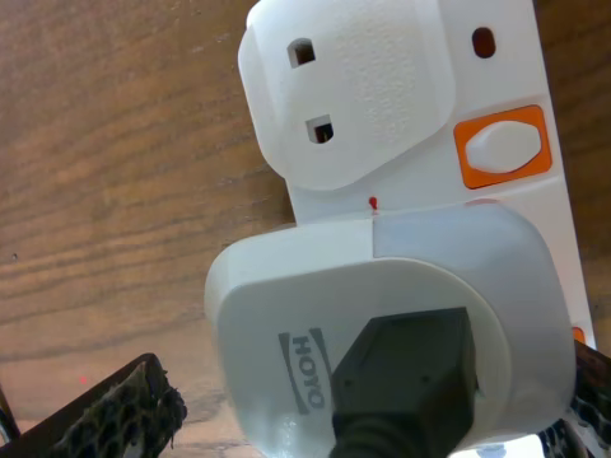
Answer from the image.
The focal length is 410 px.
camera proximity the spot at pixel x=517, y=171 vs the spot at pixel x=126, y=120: spot at pixel x=517, y=171
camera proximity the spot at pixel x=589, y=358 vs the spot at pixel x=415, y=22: spot at pixel x=589, y=358
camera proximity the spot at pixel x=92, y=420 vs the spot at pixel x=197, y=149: spot at pixel x=92, y=420
